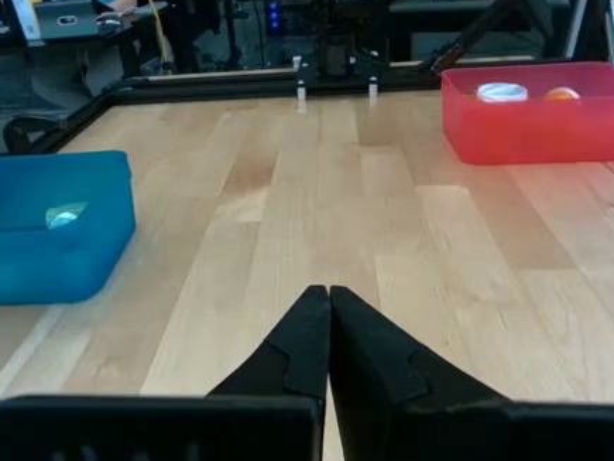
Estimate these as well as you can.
Q1. What's the depth to the point at (424, 79)? Answer in mm. No need to be exact. Leave out the unit.
A1. 731

Q2. If I'm looking through this camera, how far away is the point at (283, 184)? Answer in mm. No need to be exact. Leave out the unit.
A2. 467

Q3. I want the one farther from the camera, the point at (201, 300) or the point at (322, 106).
A3. point at (322, 106)

Q4. Tell me how far into the scene the point at (74, 23) sits, measured from the camera. Answer in mm. No need to be exact. Leave out the unit.
A4. 1957

Q5. How far does the camera sit from the point at (452, 299)? Answer in mm. No need to be exact. Leave out the unit.
A5. 311

Q6. If I'm looking through this camera, how far away is the point at (578, 368)? Answer in mm. No need to be exact. Leave out the unit.
A6. 259

Q7. If you measured straight from the point at (74, 23) to the point at (201, 300) with a ruler, what would you get? Answer in mm. No need to be exact. Leave out the unit.
A7. 2130

Q8. Could you work out the distance between the point at (452, 299) and the point at (578, 368)? Answer in mm. No need to be exact. Leave out the unit.
A8. 80

